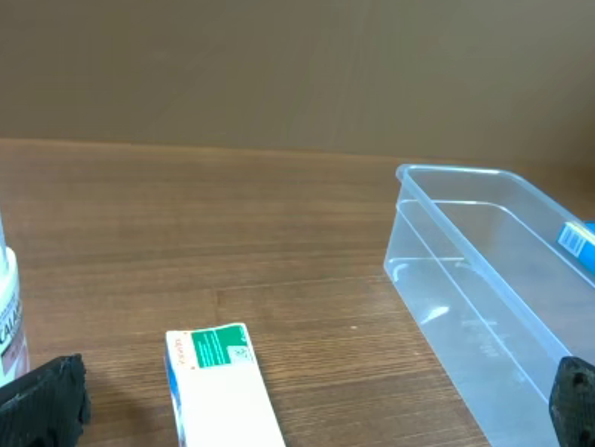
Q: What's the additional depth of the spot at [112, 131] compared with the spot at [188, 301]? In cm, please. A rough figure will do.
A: approx. 21 cm
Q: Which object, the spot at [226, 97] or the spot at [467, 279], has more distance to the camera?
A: the spot at [226, 97]
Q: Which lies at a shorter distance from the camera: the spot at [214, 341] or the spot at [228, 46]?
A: the spot at [214, 341]
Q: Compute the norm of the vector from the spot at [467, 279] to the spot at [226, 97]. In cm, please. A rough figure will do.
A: approx. 38 cm
